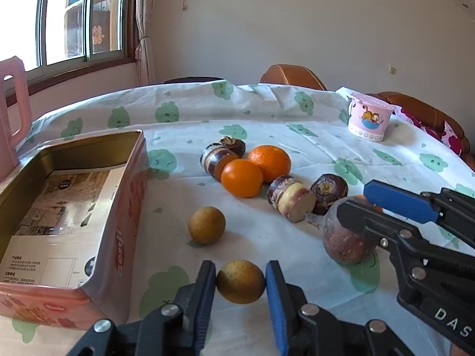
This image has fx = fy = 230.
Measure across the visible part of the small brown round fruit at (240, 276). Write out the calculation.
Real span ~ 2.4 cm
Endpoints: (240, 259), (240, 304)
Apparent span = 304 - 259 = 45 px
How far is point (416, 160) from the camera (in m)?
0.343
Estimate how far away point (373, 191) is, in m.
0.144
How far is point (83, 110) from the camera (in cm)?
32.1
